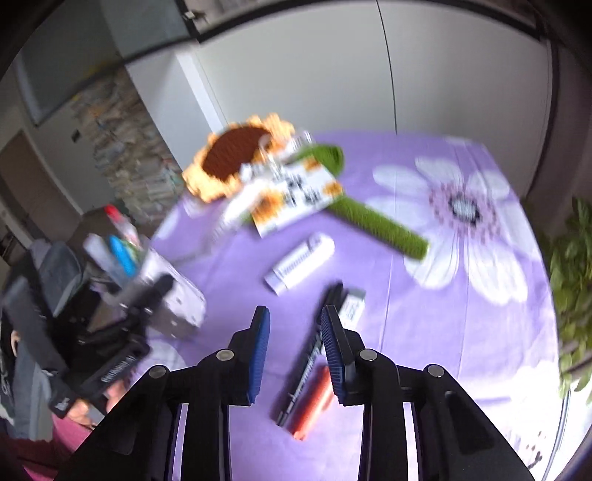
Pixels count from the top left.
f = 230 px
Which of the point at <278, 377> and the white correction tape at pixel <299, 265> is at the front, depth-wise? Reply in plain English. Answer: The point at <278, 377>, by the look of it.
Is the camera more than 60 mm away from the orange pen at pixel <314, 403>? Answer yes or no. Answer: Yes
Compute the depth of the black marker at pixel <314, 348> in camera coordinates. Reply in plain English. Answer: 175 mm from the camera.
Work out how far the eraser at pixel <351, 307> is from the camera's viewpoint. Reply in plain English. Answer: Approximately 183 mm.
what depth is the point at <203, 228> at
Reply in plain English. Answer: Its depth is about 323 mm.
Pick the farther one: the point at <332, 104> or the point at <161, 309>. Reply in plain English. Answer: the point at <332, 104>
